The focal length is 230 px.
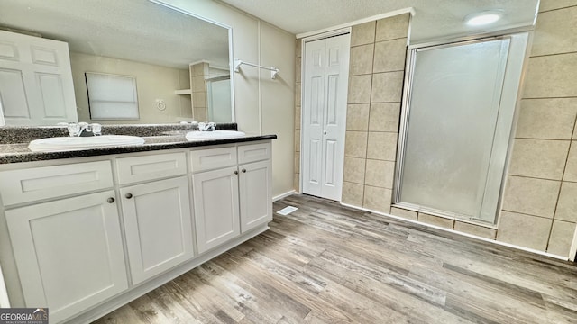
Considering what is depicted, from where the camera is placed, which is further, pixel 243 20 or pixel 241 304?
pixel 243 20

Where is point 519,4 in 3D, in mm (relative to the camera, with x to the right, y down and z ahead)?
(2006, -1373, 2029)

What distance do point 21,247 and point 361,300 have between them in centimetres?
164

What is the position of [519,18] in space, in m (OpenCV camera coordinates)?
(2.20, -1.37, 2.23)

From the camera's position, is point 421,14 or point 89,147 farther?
point 421,14

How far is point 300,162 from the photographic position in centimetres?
315

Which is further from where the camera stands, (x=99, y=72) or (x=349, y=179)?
(x=349, y=179)

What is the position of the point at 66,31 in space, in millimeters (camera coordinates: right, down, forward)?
(-1324, -781, 1394)

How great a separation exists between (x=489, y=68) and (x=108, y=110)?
304 cm

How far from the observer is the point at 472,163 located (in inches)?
87.3

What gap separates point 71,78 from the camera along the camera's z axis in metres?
1.42

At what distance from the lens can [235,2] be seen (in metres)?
2.07

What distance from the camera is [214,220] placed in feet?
5.42

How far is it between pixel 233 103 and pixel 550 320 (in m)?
2.63

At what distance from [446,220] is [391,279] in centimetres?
108

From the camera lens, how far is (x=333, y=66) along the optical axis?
272 centimetres

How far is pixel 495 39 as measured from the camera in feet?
6.37

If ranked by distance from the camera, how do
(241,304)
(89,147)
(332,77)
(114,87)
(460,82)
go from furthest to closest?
(332,77)
(460,82)
(114,87)
(241,304)
(89,147)

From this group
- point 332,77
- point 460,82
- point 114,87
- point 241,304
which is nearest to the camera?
point 241,304

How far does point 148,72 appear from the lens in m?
1.76

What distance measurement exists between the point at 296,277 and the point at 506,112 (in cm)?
222

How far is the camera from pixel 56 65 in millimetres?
1368

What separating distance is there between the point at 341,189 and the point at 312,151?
0.60 metres
